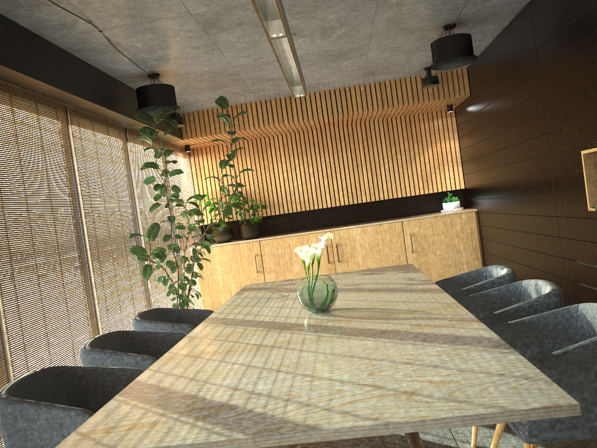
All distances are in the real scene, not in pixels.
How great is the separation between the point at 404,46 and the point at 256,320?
432 centimetres

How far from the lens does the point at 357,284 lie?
4626 millimetres

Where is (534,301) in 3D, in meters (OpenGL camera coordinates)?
(1.49, -0.49, -3.26)

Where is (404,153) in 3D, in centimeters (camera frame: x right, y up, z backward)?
(190, 127, -929)

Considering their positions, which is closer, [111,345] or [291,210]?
[111,345]

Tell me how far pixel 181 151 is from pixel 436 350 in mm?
7484

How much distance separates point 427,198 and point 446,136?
1.16 metres

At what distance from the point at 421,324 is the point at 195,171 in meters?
7.34

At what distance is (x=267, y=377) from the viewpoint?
236 centimetres

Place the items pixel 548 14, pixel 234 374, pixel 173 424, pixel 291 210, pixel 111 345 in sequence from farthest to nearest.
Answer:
1. pixel 291 210
2. pixel 548 14
3. pixel 111 345
4. pixel 234 374
5. pixel 173 424

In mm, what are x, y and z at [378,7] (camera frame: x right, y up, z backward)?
(768, 2089, -4987)

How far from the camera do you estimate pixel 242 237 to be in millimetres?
9201

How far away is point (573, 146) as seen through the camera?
4857 mm

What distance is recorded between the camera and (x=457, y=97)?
8.08 metres

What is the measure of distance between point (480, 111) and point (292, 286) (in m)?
4.41

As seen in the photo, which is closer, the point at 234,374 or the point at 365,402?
the point at 365,402

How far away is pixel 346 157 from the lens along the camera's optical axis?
30.8ft

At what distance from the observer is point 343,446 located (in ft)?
11.7

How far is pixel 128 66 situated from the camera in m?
5.70

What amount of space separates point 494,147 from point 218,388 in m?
6.12

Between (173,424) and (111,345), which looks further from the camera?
(111,345)

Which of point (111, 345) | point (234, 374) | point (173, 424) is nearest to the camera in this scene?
point (173, 424)

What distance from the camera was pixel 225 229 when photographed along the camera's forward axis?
916 centimetres
